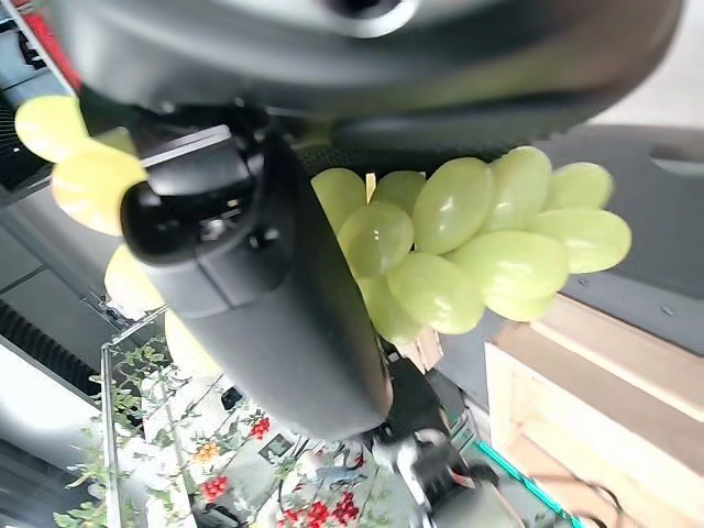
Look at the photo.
<question>Tell me if the spot at 377,310 is farther away than the spot at 294,296. True or false?</question>
<answer>True</answer>
<question>Is the spot at 370,253 less than 8 inches out from the lens? True or false?</question>
<answer>True</answer>
<question>Find the distance between the spot at 583,373 and the camera. (Unit: inches)</question>
<answer>About 15.6 inches</answer>
<question>Estimate the true distance between the spot at 377,310 and the spot at 540,448. (Unit: inches)</question>
<answer>About 30.8 inches</answer>
